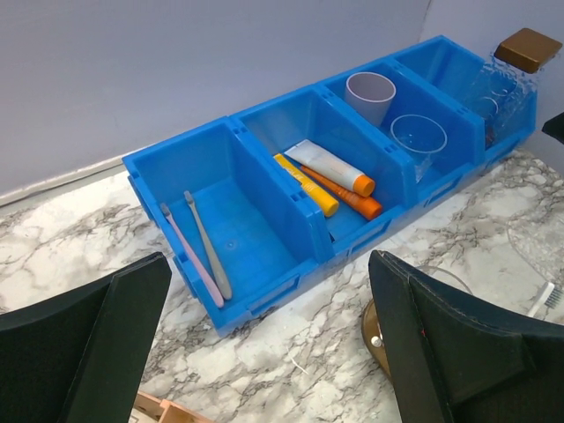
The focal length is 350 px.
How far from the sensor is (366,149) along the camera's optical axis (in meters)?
0.487

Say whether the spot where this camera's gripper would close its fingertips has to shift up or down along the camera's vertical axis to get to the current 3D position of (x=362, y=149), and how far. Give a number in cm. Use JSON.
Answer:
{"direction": "up", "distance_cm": 11.4}

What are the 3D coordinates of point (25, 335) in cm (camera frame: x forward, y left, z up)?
(6.7, 5.1, -2.3)

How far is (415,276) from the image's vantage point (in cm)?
11.0

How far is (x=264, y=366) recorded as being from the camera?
401mm

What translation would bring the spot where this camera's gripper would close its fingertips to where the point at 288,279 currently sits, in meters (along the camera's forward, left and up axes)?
(0.256, -0.011, -0.056)

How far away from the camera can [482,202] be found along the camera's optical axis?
21.95 inches

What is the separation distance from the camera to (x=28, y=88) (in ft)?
1.468

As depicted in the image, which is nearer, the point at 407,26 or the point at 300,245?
the point at 300,245

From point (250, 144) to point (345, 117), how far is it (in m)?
0.147

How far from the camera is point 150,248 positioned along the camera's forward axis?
0.484 m

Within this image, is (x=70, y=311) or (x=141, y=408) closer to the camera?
(x=70, y=311)

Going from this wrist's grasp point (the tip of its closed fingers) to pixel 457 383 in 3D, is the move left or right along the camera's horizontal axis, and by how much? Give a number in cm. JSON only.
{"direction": "right", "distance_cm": 4.6}

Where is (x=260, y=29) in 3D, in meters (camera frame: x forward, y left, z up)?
(0.562, 0.041, 0.306)

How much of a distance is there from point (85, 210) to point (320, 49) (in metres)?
0.502

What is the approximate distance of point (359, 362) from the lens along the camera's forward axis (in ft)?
1.339

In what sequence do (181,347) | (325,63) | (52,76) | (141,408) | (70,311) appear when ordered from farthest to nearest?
(325,63) > (52,76) > (181,347) > (141,408) > (70,311)

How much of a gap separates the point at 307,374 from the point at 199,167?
1.032ft

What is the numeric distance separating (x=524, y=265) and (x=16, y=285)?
0.697 meters

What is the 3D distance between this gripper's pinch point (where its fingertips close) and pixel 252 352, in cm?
29.9

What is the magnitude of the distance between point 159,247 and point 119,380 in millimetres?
403

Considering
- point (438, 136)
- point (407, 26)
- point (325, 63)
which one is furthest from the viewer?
point (407, 26)

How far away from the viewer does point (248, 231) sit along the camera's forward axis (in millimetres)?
501

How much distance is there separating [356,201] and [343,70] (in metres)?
0.360

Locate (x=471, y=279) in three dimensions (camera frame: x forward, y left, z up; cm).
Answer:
(47.6, -25.9, -8.8)

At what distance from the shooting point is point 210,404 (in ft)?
1.235

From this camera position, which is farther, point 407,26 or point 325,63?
point 407,26
